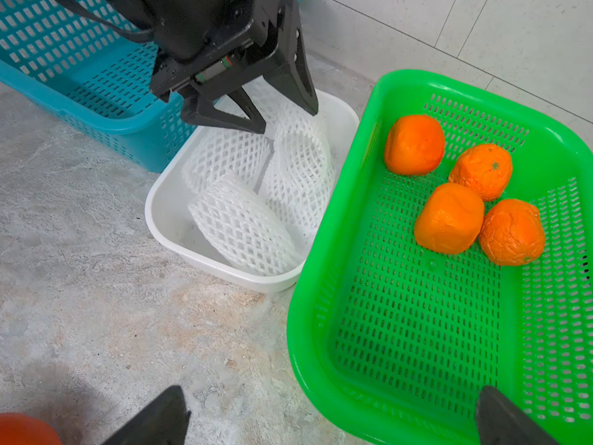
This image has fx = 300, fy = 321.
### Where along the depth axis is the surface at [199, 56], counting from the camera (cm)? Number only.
19.6

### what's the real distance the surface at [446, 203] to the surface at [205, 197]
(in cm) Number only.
24.6

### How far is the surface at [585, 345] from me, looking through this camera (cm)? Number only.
22.9

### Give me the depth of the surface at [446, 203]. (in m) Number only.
0.307

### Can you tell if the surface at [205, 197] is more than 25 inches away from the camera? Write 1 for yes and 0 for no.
0

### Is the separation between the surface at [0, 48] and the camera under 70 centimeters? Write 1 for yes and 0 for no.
1

